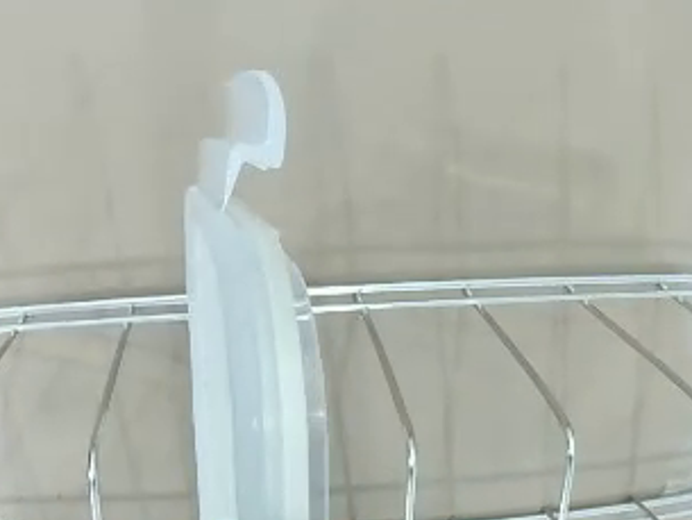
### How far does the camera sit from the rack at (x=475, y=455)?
29.0 centimetres

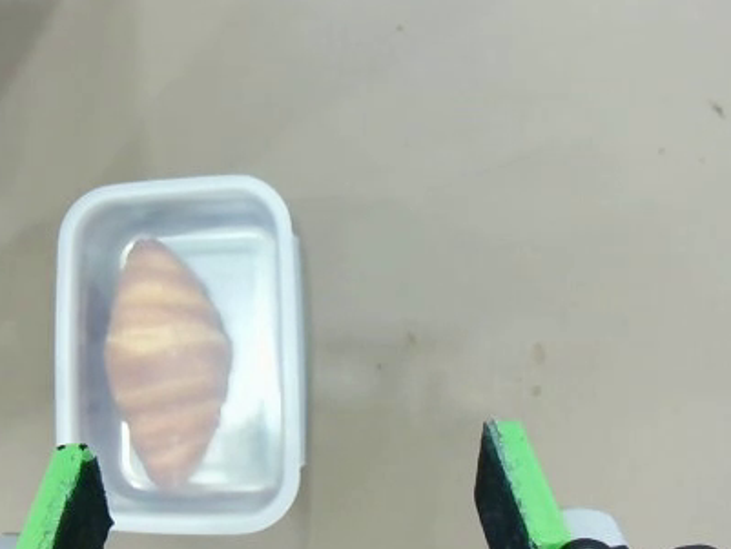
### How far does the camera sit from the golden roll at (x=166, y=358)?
34.7 centimetres

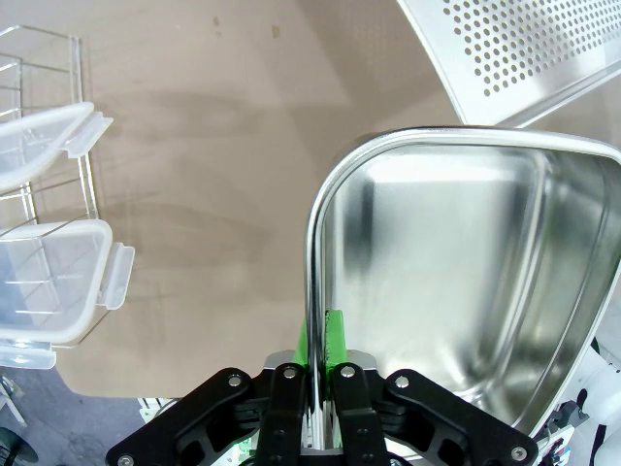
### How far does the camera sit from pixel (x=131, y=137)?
31.2 centimetres

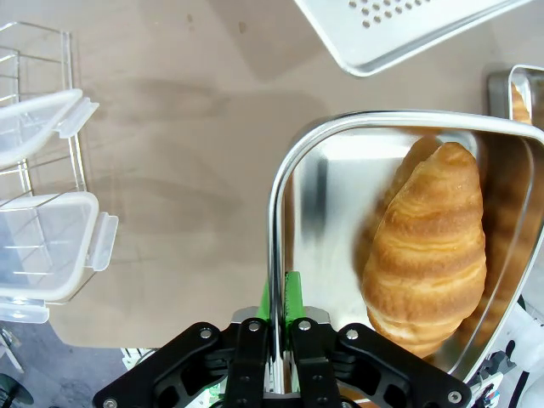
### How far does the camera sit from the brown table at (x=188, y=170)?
33.9 centimetres

